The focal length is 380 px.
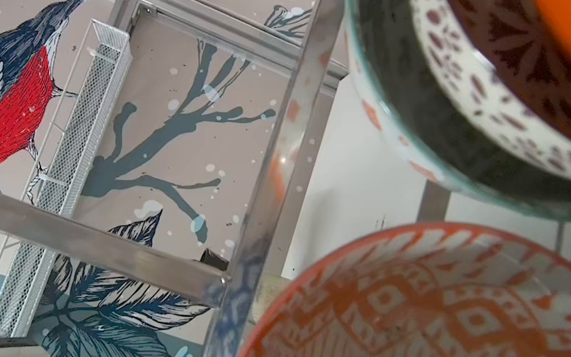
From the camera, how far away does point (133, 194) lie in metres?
0.581

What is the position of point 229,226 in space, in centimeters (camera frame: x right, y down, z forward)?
(-9.4, 7.3, 62.1)

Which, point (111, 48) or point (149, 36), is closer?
point (111, 48)

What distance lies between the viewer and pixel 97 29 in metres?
0.497

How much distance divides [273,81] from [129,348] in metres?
0.467

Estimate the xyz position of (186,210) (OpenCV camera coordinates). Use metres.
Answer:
(-0.162, 0.048, 0.603)

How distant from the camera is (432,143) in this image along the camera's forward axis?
4.29 inches

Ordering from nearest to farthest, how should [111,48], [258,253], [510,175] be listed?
1. [510,175]
2. [258,253]
3. [111,48]

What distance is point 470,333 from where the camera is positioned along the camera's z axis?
0.133m

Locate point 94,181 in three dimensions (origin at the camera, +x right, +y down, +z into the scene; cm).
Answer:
(-30.1, 0.5, 56.5)

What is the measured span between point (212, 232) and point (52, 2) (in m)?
0.425

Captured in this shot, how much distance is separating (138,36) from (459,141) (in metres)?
0.604

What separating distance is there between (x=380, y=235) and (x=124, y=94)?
580 mm

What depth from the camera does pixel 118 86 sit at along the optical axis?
0.543m

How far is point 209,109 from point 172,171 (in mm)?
114

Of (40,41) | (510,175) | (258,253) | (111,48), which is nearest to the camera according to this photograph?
(510,175)

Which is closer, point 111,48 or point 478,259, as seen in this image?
point 478,259

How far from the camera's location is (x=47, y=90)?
0.552 meters

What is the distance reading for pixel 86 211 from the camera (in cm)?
55.8

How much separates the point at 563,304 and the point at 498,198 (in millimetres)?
34

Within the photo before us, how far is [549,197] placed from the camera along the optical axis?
10.9 cm

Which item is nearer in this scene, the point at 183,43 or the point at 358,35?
the point at 358,35

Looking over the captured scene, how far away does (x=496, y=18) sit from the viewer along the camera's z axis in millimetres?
85
